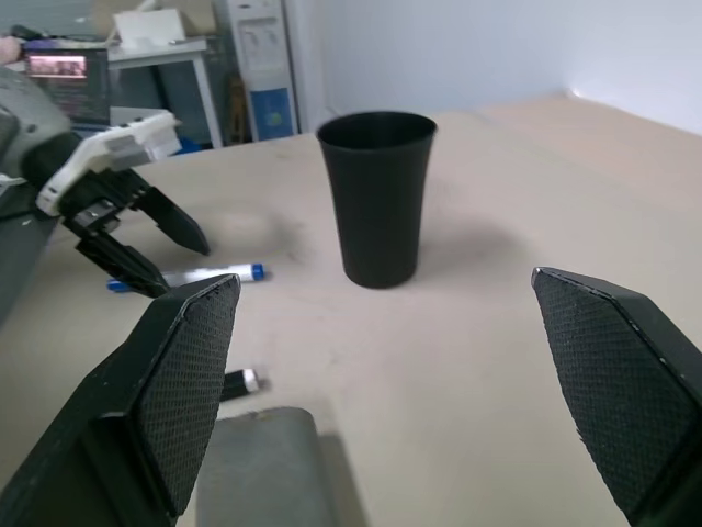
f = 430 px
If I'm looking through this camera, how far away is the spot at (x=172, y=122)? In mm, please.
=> I'd say 320 mm.
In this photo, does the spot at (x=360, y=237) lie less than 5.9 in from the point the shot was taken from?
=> no
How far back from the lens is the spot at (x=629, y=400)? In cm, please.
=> It's 6.8 cm away.
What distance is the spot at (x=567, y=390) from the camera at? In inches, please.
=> Depth: 3.4 in.
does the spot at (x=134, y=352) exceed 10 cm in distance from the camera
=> no
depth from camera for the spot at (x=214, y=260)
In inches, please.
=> It's 15.2 in away.
